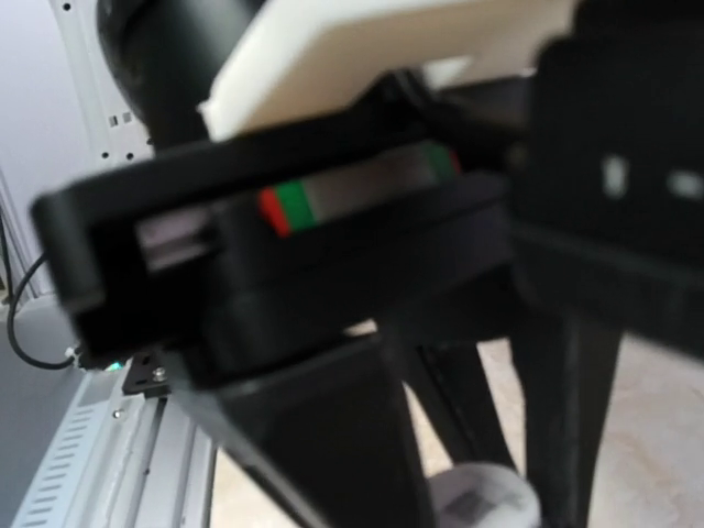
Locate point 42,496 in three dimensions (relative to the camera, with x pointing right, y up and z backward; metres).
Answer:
(-0.198, -0.151, -0.322)

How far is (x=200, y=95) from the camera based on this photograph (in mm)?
81

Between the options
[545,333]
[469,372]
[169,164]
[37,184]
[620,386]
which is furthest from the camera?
[37,184]

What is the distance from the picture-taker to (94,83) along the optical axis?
373 millimetres

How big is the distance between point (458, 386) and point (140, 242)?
8.5 cm

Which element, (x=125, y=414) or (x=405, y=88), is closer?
(x=405, y=88)

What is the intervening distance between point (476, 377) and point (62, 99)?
25.69 inches

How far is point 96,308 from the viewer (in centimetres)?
6.2

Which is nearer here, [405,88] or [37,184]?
[405,88]

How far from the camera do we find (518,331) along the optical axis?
9.6 cm

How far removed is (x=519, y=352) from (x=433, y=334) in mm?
26

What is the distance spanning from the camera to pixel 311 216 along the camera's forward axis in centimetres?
6.7

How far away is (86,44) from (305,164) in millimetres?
363

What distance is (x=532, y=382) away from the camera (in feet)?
0.314

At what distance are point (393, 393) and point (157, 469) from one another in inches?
12.56

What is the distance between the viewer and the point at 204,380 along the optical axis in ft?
0.234

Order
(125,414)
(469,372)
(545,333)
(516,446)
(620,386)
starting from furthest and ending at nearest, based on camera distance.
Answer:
(125,414), (620,386), (516,446), (469,372), (545,333)

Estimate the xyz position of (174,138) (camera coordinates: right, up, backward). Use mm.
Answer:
(-27, 20, -85)

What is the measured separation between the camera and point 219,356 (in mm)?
68

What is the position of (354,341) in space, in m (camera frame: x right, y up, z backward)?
(0.001, -0.009, -0.066)

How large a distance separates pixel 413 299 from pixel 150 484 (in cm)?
31.5

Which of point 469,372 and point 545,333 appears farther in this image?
point 469,372

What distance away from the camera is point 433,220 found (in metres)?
0.073
